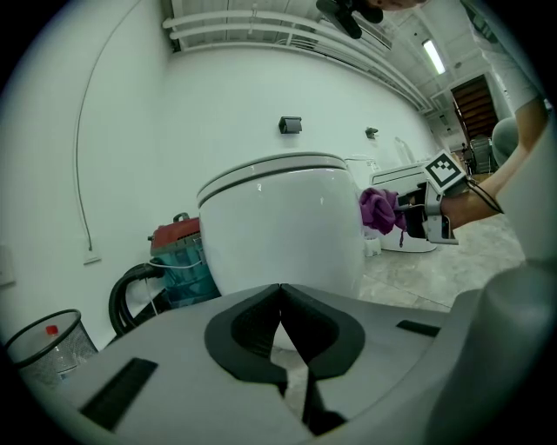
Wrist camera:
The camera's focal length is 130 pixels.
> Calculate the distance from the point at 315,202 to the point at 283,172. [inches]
about 2.1 in
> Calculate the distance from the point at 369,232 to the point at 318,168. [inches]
about 34.1 in
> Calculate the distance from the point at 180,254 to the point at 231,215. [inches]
about 18.2 in
